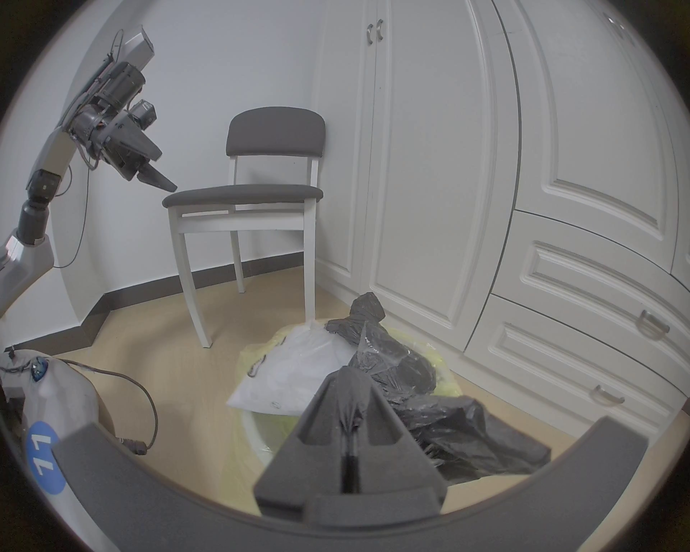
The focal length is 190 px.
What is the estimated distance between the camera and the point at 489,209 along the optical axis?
1.027ft

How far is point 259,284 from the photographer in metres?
0.894

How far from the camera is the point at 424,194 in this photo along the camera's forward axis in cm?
41.7

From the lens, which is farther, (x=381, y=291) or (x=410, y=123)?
(x=381, y=291)

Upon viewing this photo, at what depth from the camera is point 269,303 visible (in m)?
0.745

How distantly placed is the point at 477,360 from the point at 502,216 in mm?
348

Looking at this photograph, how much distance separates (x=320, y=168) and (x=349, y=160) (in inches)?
6.94

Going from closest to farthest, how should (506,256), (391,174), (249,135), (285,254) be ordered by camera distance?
(506,256)
(391,174)
(249,135)
(285,254)

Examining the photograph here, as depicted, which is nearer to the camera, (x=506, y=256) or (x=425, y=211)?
(x=506, y=256)

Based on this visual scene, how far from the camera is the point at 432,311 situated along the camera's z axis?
48.1cm

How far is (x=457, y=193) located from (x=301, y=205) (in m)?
0.347

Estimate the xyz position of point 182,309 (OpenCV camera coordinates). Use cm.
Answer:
(-68.4, 14.0, 61.9)

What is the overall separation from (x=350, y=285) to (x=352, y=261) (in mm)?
94

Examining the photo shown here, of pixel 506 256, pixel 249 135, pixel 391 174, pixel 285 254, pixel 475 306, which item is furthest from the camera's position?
pixel 285 254

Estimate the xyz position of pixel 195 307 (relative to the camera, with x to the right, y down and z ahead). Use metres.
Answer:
(-0.410, 0.084, 0.420)

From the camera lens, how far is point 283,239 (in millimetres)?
1007

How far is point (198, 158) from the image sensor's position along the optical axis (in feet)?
2.039

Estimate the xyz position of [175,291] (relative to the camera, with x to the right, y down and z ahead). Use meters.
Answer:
(-0.835, 0.076, 0.715)

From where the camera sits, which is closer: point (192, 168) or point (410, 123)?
point (410, 123)

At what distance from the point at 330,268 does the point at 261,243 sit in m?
0.446

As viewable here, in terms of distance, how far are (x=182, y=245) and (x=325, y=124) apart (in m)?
0.669

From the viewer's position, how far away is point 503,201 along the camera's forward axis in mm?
286

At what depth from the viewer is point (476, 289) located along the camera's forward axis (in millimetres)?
371
